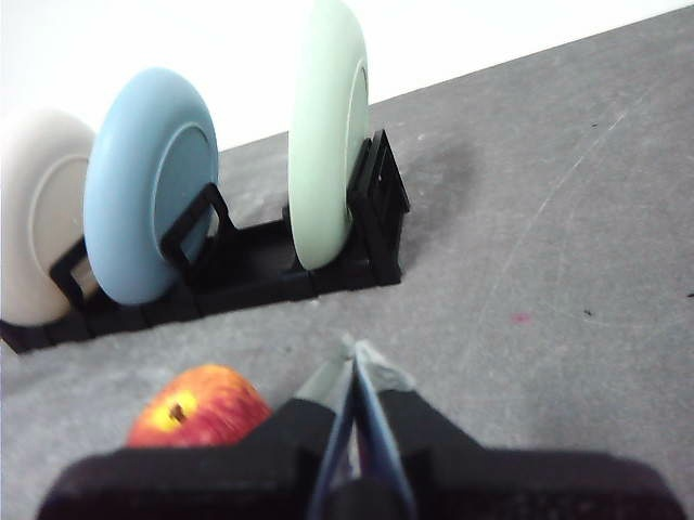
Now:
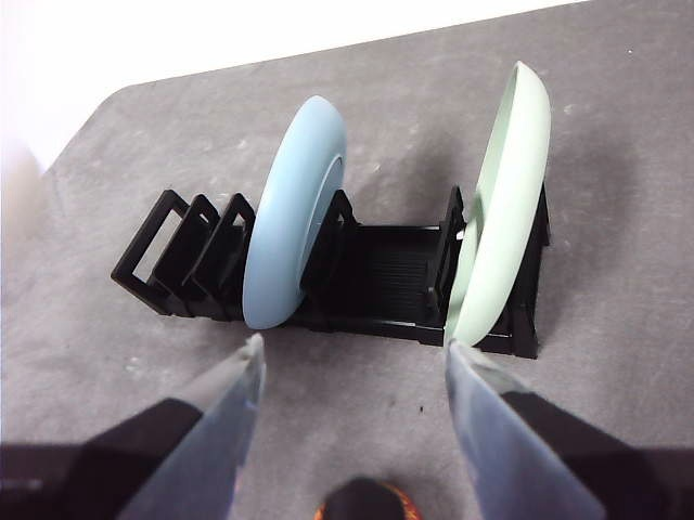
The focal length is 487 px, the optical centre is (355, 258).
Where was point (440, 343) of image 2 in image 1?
[311, 294]
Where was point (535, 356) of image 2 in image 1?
[398, 281]
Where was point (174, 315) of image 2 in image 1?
[33, 349]
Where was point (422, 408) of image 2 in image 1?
[289, 349]
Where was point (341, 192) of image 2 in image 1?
[212, 185]
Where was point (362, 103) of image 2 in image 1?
[253, 170]
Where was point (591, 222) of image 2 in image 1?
[443, 190]
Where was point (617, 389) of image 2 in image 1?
[473, 283]
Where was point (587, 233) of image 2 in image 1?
[440, 196]
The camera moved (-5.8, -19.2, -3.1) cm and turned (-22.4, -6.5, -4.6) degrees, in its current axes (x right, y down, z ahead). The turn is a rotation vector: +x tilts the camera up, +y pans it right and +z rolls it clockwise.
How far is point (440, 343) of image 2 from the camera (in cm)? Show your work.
Same point in image 1: (311, 294)
Lens distortion: small
Corrected for the turn = (311, 294) rotated by (22.4, 6.5, 4.6) degrees = (371, 97)
Disparity in y = 97 - 343 = -246 px
Pixels from centre = 97 - 258 = -161 px
Depth = (focal length × move down - pixels from centre × move ahead) / disparity = (487 × (-19.2) - (-161) × (-3.1)) / (-246) = (-9350.4 - 499.1) / (-246) = -9849.5 / (-246) = 40.0 cm
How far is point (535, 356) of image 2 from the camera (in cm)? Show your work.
Same point in image 1: (398, 281)
Lens distortion: small
Corrected for the turn = (398, 281) rotated by (22.4, 6.5, 4.6) degrees = (465, 89)
Disparity in y = 89 - 356 = -267 px
Pixels from centre = 89 - 258 = -169 px
Depth = (focal length × move down - pixels from centre × move ahead) / disparity = (487 × (-19.2) - (-169) × (-3.1)) / (-267) = (-9350.4 - 523.9) / (-267) = -9874.3 / (-267) = 37.0 cm
